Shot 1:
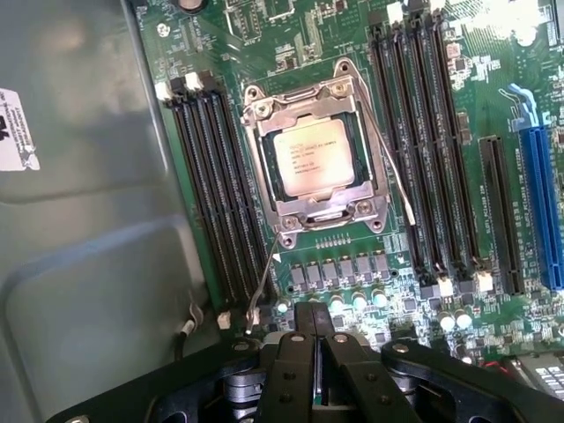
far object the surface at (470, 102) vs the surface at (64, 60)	The surface at (470, 102).
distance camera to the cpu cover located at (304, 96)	19.8 centimetres.
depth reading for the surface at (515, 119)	18.5 centimetres.
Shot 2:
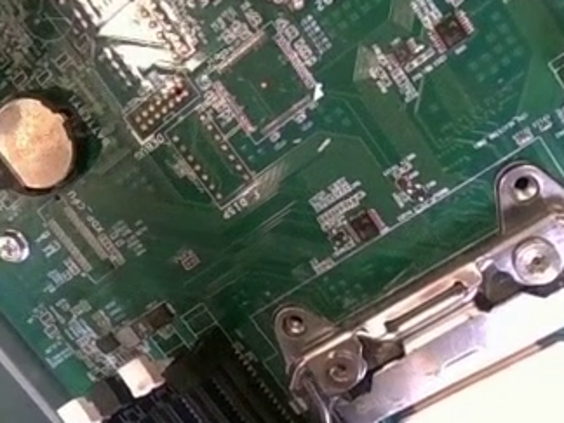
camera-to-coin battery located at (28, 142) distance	14.8 centimetres.
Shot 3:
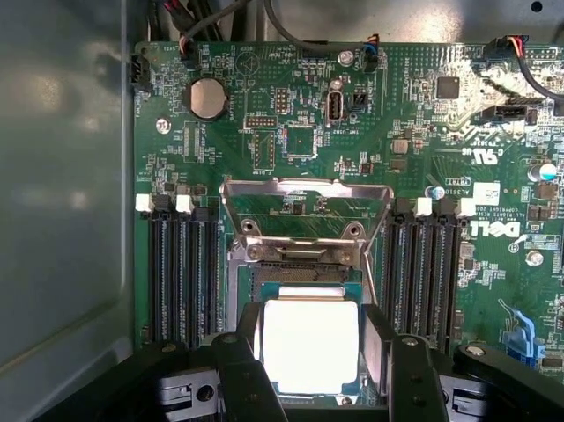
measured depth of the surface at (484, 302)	18.0 centimetres.
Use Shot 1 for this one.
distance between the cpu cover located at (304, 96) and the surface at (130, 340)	15.9 centimetres.
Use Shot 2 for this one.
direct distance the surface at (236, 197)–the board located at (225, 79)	2.4 centimetres.
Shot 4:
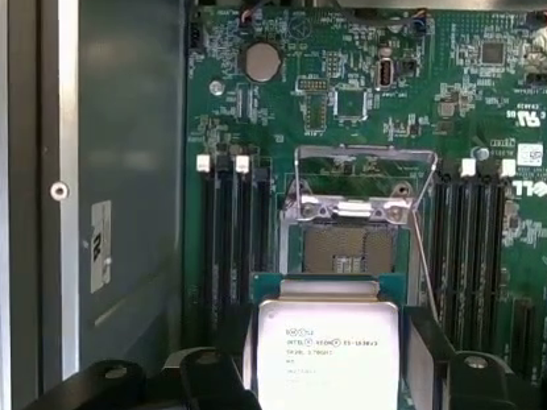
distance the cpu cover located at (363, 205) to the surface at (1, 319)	23.7 centimetres.
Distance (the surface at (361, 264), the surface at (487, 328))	7.8 centimetres.
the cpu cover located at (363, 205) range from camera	27.3 centimetres.
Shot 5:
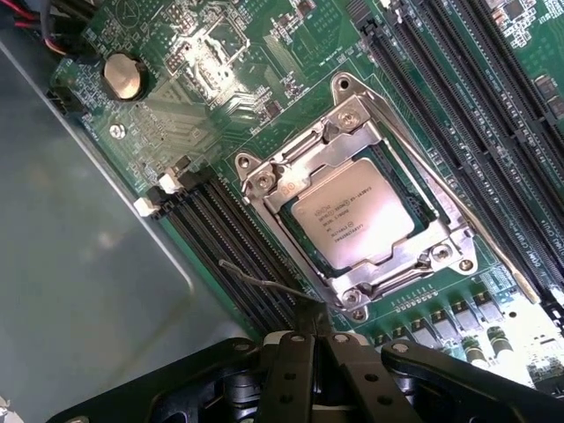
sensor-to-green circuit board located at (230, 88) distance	15.3 centimetres.
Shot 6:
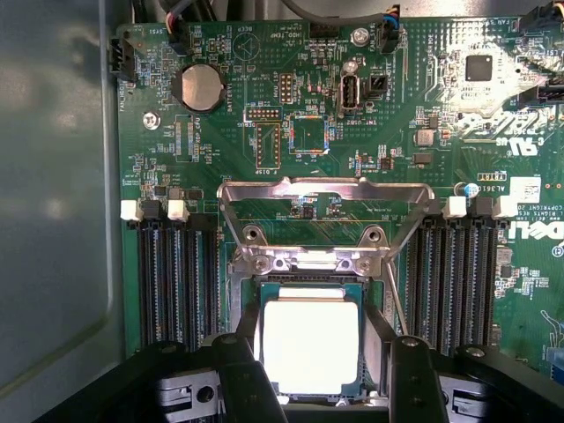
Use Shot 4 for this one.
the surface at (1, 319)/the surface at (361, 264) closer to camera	The surface at (361, 264).
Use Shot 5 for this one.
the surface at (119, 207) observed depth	17.7 centimetres.
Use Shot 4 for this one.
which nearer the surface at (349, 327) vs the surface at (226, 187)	The surface at (349, 327).
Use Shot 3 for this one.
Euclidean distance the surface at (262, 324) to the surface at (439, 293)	9.7 centimetres.
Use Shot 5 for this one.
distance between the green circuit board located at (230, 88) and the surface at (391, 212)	8.9 centimetres.
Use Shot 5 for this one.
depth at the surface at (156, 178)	17.9 centimetres.
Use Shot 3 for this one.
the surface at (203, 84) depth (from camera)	17.5 centimetres.
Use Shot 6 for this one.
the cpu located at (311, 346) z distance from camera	14.0 centimetres.
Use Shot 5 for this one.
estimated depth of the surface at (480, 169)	13.4 centimetres.
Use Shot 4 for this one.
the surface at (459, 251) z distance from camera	27.7 centimetres.
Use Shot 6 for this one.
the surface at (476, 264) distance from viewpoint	15.2 centimetres.
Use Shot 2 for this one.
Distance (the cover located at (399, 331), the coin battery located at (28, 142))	8.9 centimetres.
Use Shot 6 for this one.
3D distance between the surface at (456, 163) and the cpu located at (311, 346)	10.1 centimetres.
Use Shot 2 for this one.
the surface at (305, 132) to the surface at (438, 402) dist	6.2 centimetres.
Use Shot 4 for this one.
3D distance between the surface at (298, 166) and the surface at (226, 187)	4.1 centimetres.
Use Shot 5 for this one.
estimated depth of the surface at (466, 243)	14.6 centimetres.
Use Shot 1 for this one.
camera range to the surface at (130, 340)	16.9 centimetres.
